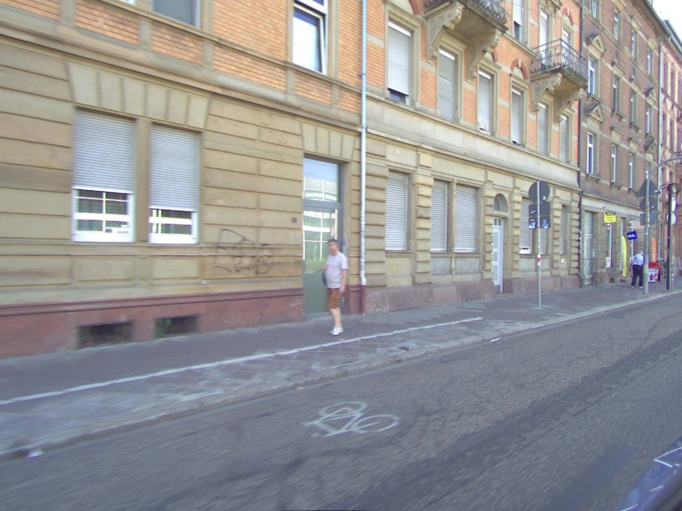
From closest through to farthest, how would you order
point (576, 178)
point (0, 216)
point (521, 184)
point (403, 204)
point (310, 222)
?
point (0, 216) → point (310, 222) → point (403, 204) → point (521, 184) → point (576, 178)

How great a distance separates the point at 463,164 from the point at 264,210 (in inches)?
274

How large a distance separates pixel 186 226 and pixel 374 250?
14.2 feet

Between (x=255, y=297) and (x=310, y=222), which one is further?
(x=310, y=222)

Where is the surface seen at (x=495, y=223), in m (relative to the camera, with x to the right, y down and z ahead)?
(5.16, -1.03, 14.32)

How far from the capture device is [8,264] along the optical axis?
540 centimetres

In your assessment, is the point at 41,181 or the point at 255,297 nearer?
the point at 41,181

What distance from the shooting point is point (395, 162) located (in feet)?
34.4

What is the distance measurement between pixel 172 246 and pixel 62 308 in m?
1.76

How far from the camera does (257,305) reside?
25.8 feet

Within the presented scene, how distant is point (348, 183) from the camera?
31.3 ft

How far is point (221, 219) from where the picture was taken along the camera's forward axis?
7404 millimetres

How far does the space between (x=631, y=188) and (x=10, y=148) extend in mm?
26550

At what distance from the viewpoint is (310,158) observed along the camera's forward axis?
358 inches

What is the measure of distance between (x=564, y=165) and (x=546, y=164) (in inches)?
65.1

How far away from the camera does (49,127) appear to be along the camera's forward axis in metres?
5.67

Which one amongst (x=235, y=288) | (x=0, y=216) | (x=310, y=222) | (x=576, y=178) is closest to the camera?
(x=0, y=216)

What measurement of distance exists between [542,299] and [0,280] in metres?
13.3

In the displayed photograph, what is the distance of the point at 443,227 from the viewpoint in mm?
12265

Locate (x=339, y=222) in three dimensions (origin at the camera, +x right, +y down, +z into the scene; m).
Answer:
(-0.03, -0.71, 9.56)

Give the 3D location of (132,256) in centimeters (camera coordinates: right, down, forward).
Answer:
(-322, 1, 645)

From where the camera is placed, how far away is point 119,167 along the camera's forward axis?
6448 millimetres

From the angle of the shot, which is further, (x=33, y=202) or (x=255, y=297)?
(x=255, y=297)
